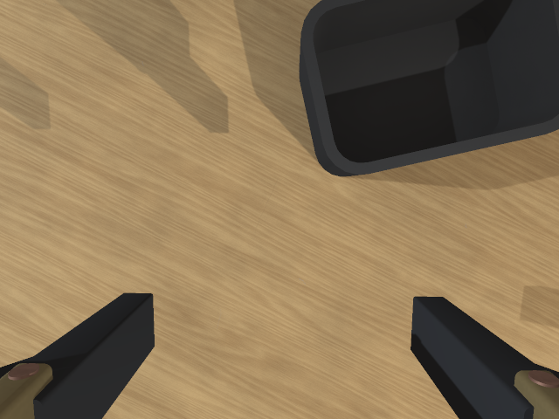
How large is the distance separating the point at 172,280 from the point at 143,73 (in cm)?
13.8

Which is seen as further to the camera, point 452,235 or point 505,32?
point 452,235

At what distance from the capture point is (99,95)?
0.236 metres

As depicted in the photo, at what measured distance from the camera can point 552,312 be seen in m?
0.235

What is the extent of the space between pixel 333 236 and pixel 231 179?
0.252 feet

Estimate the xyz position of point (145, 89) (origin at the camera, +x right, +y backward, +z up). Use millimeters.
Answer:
(-87, -235, 78)

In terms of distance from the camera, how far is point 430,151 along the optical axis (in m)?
0.173

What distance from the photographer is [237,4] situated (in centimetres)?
22.9

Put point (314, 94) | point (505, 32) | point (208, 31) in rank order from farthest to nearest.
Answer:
point (208, 31) → point (505, 32) → point (314, 94)

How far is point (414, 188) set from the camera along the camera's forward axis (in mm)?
233

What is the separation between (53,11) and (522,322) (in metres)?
0.367

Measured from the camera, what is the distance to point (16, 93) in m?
0.238

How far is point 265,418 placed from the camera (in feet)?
0.813

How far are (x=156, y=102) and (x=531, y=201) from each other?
250mm

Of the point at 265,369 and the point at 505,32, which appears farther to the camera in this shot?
the point at 265,369

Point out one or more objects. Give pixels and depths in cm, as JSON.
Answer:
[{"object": "bin", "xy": [426, 78], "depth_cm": 22.5}]

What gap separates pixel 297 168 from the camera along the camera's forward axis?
235 mm

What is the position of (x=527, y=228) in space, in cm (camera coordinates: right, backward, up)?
(16.0, -23.2, -1.2)
